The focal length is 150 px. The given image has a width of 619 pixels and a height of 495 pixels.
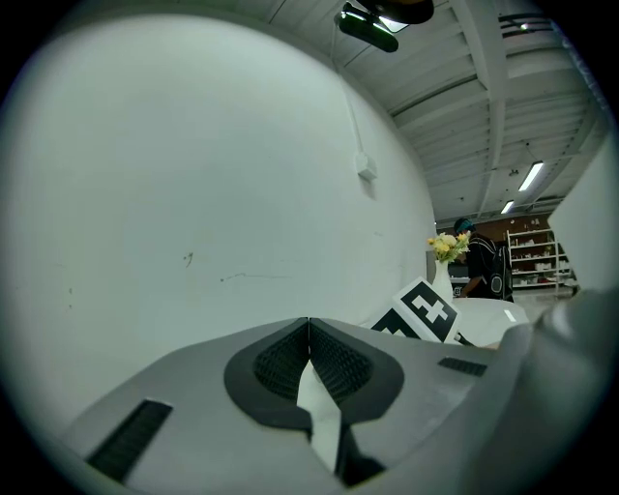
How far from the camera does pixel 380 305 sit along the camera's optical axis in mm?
534

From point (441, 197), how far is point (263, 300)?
440.9cm

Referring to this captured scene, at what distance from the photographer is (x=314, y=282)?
0.346m

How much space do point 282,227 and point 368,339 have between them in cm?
27.2

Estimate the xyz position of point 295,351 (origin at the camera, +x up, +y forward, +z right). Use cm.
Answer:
(-6.8, 8.4, -0.9)

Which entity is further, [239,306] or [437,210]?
[437,210]

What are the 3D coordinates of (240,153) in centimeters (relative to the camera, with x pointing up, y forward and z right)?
(20.0, 26.2, -14.4)

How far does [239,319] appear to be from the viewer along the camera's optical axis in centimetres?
23.9

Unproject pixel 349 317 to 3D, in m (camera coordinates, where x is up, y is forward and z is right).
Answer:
(-0.214, 0.413, 0.125)

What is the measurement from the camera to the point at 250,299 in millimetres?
256

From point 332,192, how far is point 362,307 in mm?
383

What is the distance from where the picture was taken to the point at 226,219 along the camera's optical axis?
0.243 meters

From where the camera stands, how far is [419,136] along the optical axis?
4.519 feet

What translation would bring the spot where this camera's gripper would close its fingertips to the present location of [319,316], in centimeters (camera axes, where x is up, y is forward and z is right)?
(-12.0, 23.7, 1.9)

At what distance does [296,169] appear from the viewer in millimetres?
343

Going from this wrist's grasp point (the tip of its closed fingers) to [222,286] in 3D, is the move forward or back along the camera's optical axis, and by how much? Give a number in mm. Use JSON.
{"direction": "forward", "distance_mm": 120}

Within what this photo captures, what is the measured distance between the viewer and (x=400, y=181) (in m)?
0.849

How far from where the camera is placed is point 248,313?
249 mm

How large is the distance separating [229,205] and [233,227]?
4.3 cm

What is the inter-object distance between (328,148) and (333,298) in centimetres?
46.6

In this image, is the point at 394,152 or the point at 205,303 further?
the point at 394,152

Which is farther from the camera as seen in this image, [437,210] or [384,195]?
[437,210]

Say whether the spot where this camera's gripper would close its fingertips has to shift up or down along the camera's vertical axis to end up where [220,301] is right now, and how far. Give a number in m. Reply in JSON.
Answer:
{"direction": "down", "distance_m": 0.040}

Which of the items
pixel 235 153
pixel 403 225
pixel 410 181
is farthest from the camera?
pixel 410 181

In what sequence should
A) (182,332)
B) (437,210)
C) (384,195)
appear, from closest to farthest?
(182,332) < (384,195) < (437,210)

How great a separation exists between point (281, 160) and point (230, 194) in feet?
0.513

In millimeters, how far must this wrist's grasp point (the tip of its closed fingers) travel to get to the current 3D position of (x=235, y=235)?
213
